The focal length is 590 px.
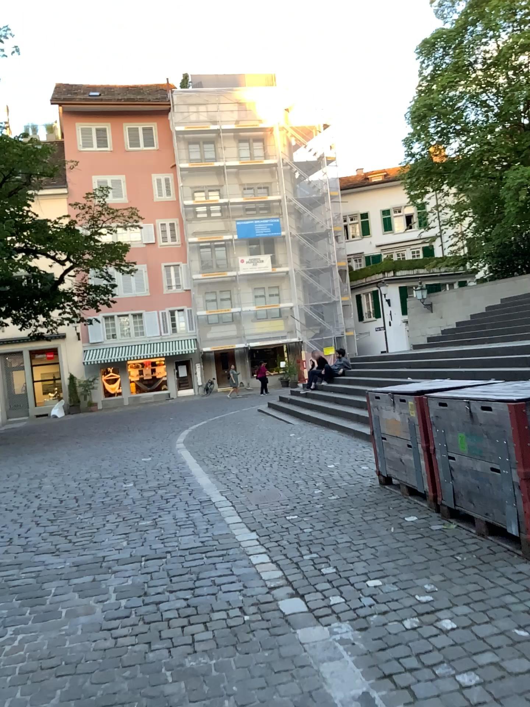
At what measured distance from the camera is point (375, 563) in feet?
12.1

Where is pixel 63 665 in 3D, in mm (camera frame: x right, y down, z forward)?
(-949, 1514, 2793)

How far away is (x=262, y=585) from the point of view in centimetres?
354

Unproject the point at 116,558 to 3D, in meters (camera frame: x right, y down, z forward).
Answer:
(-1.06, 1.52, 4.24)

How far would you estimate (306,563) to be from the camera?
3.82m

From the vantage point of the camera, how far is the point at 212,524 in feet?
15.8

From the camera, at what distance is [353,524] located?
450 centimetres

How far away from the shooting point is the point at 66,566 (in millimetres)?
4172

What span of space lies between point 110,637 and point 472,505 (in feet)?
8.19

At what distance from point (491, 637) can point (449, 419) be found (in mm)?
1816

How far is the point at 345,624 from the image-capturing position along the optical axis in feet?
9.69

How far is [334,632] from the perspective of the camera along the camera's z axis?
2887 mm

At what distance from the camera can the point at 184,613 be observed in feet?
10.6

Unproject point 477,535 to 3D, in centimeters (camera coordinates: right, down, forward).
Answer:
(142, 126, 392)
